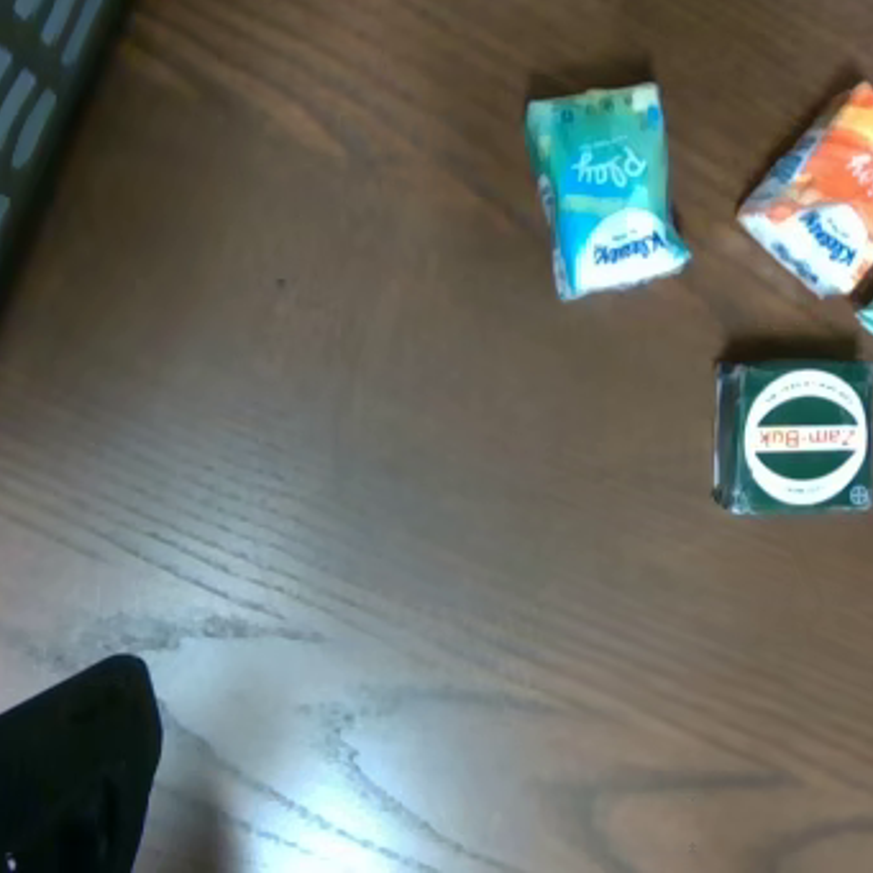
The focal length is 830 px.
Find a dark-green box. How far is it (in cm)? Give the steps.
Pixel: (792, 403)
Opposite edges: (718, 437), (871, 437)
Apparent size = 871 - 718 = 153 px
Real size ≈ 6.6 cm
Distance = focal length × real size / apparent size = 830 × 6.6 / 153 = 35.8 cm
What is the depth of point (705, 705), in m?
0.369
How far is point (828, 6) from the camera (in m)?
0.359
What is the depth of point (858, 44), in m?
0.363
